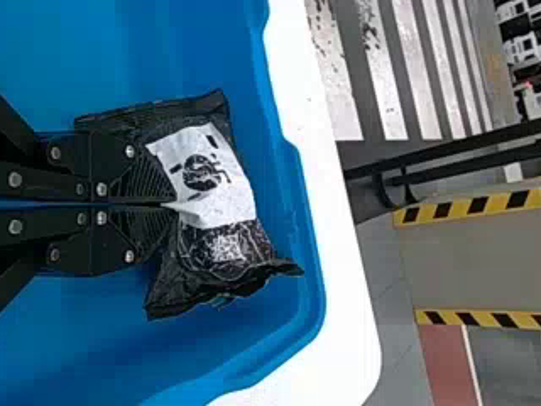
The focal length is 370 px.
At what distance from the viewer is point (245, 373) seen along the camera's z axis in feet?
0.58

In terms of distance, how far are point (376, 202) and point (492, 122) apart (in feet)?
14.86

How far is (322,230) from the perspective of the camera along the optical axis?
1.207 ft

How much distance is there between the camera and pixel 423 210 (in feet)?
7.02

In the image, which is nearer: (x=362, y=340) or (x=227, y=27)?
(x=227, y=27)

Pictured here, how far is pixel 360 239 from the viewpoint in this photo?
1.92m

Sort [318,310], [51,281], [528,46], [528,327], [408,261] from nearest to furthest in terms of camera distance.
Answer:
1. [51,281]
2. [318,310]
3. [528,327]
4. [408,261]
5. [528,46]

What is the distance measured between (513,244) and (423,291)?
0.58m

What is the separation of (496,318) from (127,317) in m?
2.25

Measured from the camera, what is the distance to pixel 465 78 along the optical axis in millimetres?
4569

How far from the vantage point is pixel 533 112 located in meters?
6.65

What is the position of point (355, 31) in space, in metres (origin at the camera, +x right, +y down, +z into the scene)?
(0.551, -1.106, 2.324)

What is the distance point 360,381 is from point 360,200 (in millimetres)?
1683

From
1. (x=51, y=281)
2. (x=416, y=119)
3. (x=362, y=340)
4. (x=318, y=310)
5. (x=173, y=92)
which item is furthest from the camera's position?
(x=416, y=119)

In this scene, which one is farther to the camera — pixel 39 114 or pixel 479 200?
pixel 479 200

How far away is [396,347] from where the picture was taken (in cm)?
200.2

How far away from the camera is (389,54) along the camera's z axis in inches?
106.42

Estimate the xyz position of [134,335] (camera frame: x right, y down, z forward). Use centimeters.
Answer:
(-7.5, 7.4, 20.7)

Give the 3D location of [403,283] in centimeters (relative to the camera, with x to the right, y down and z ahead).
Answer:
(81.3, 49.2, 220.3)

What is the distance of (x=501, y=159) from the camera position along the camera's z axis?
6.751 ft

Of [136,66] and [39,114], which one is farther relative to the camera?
[136,66]

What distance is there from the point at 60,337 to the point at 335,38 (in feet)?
7.29

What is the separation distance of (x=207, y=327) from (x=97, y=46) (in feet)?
0.59
